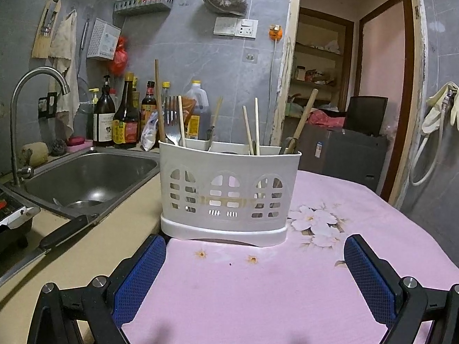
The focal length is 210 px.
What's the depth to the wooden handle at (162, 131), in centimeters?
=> 25.6 cm
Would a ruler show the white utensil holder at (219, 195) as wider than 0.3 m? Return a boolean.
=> false
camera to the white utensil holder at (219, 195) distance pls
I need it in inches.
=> 10.0 in
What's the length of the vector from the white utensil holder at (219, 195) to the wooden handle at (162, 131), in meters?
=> 0.113 m
